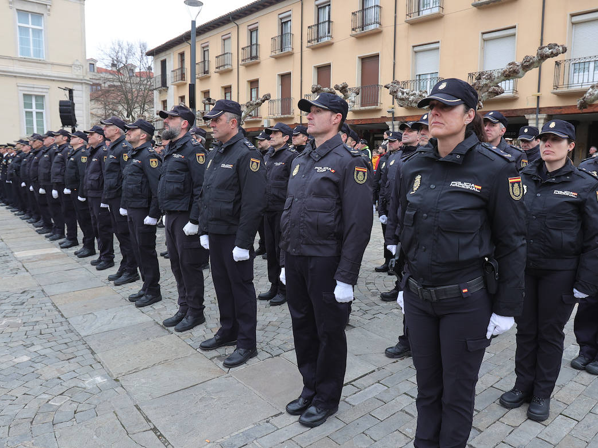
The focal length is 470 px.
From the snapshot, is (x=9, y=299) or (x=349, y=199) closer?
(x=349, y=199)

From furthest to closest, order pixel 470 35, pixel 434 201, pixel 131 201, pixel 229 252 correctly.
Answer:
1. pixel 470 35
2. pixel 131 201
3. pixel 229 252
4. pixel 434 201

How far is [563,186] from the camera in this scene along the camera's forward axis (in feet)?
10.4

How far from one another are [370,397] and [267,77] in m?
25.5

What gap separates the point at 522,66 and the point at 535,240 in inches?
393

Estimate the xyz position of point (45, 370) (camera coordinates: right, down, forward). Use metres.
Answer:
(-2.13, 1.24, 3.95)

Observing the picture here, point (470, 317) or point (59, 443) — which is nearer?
point (470, 317)

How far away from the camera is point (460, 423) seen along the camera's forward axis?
7.93 feet

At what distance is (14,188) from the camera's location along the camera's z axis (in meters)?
14.6

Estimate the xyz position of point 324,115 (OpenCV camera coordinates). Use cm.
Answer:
(17, -72, 312)

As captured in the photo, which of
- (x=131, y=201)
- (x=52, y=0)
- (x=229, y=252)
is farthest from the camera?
(x=52, y=0)

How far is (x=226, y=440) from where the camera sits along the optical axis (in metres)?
2.96

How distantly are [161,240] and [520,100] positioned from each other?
554 inches

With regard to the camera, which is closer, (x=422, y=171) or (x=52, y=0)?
(x=422, y=171)

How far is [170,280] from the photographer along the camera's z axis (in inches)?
266

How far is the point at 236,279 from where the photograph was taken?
406 centimetres

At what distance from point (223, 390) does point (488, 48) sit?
18.1m

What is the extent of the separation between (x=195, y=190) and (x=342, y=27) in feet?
66.5

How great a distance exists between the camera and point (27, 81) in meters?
31.5

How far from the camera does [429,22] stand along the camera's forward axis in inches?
760

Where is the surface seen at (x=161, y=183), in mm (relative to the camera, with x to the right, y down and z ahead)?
(-1451, -429, 4956)

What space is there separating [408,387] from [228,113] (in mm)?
2759

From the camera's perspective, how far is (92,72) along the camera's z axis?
66407mm
